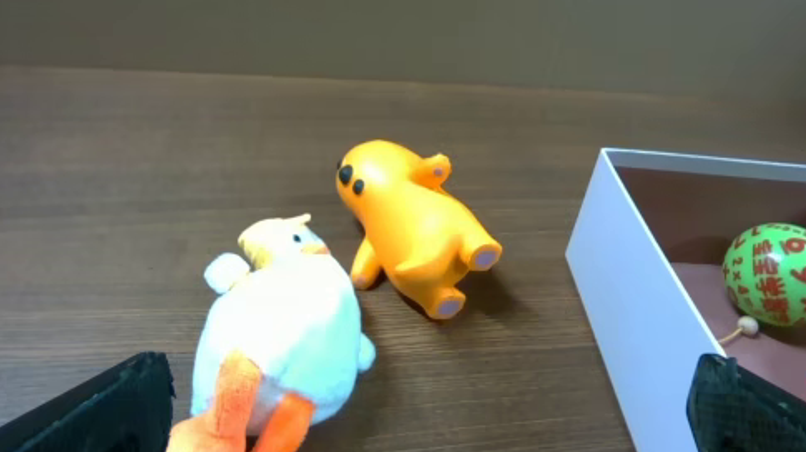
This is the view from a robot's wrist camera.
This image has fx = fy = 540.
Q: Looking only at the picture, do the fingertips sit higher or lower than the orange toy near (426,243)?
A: lower
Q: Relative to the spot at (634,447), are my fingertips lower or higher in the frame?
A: higher
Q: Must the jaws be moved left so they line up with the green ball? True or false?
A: false
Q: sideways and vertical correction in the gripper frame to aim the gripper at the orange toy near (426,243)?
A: left: 0.4 centimeters and down: 9.0 centimeters
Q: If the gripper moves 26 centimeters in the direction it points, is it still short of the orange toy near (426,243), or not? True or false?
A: false
